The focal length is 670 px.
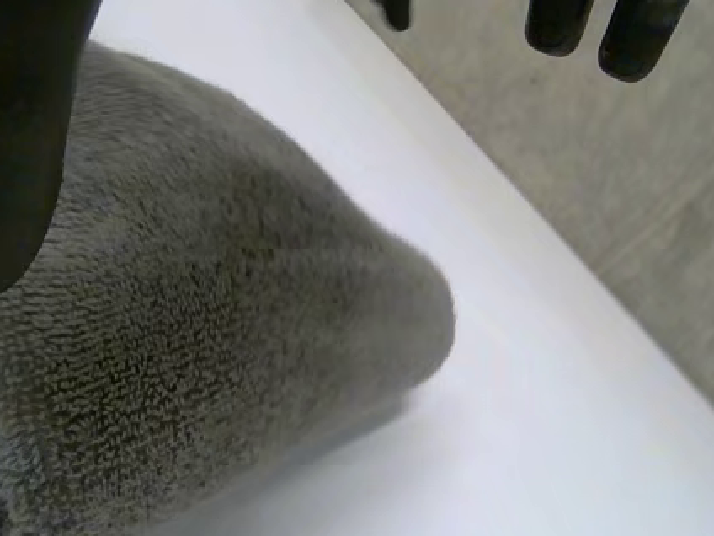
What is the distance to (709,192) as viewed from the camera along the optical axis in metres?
0.62

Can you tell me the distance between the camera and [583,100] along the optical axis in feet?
2.21

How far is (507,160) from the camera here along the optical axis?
72.6 centimetres

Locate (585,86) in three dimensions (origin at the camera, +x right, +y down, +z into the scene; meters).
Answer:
(0.236, -0.187, 0.670)

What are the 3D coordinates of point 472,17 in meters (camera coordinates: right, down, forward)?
(0.130, -0.282, 0.727)

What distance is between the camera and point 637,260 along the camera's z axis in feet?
2.19

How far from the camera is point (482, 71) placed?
2.397ft

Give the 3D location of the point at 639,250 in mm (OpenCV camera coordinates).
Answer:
(285, -18, 667)

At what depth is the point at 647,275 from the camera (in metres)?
0.67

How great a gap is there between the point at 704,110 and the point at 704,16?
8.7 cm

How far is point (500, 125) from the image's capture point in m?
0.73

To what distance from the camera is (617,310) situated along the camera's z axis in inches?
24.73

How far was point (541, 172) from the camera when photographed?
0.71 m
